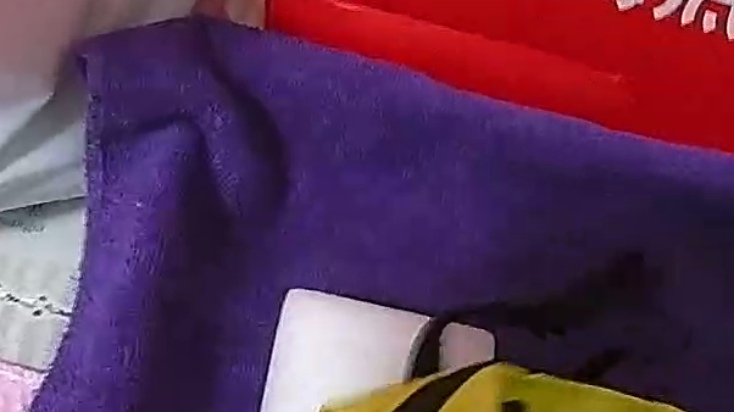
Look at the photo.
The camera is 18 cm above the bed.
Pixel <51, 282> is 0 cm above the bed.
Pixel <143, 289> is 3 cm above the bed.
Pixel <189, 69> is 4 cm above the bed.
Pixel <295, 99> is 3 cm above the bed.
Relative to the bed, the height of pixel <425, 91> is 3 cm.
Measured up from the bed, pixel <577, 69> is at 4 cm.
